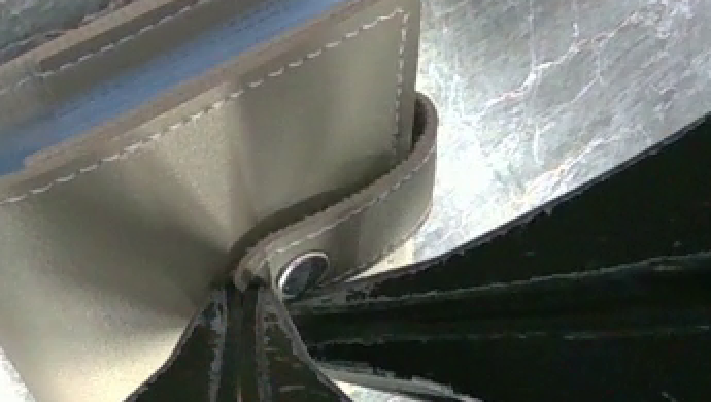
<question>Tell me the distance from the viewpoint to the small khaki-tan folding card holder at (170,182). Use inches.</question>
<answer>4.7 in</answer>
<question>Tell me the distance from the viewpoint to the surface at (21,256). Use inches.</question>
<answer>4.6 in</answer>
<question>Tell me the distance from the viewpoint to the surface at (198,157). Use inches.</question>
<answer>4.7 in</answer>
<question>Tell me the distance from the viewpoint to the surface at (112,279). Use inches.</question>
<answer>5.0 in</answer>
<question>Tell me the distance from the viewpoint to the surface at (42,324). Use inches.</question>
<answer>5.1 in</answer>
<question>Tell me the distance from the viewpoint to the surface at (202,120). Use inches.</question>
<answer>4.5 in</answer>
